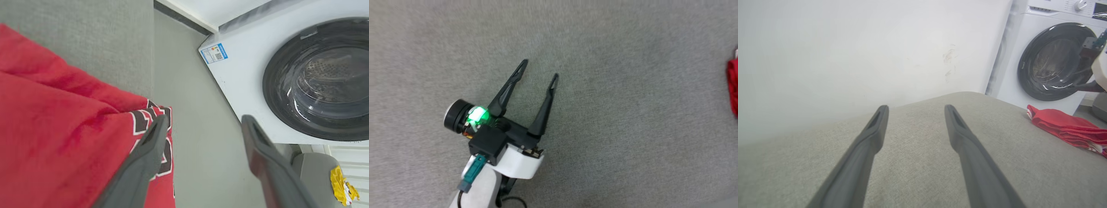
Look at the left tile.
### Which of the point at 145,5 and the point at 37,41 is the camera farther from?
The point at 145,5, by depth.

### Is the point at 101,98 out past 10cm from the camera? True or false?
true

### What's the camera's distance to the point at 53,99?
Its depth is about 15.4cm.

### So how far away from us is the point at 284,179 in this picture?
That's 6.7cm.

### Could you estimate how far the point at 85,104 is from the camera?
Depth: 17.0cm.

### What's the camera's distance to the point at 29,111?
Its depth is about 14.4cm.

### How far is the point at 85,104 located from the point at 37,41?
It's about 5.8cm.

